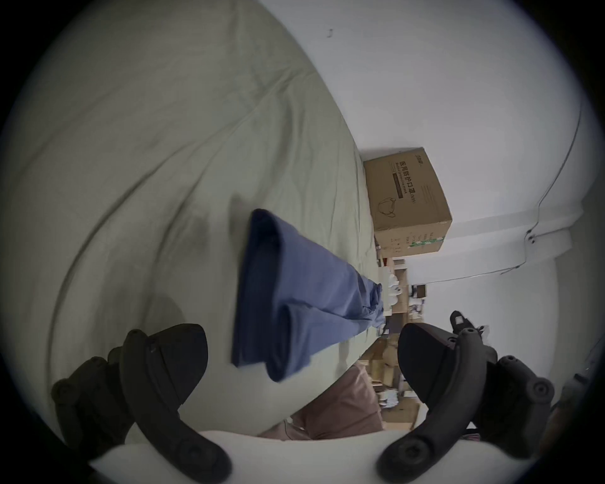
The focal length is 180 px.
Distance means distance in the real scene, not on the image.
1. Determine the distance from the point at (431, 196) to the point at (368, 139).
Around 550 mm, point to point.
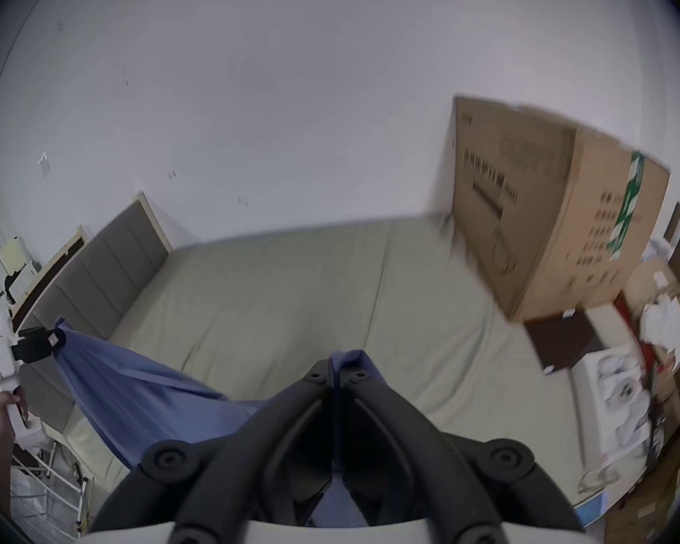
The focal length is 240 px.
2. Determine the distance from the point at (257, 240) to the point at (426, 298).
Around 768 mm, point to point.
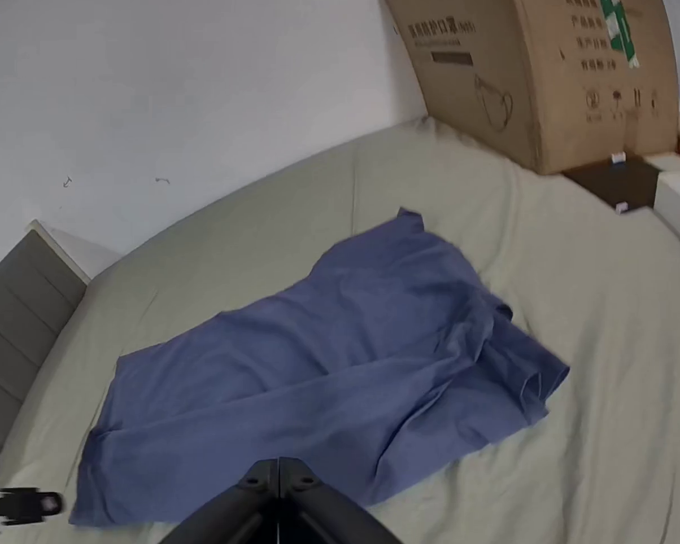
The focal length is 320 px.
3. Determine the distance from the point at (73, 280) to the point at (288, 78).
Around 1137 mm, point to point.
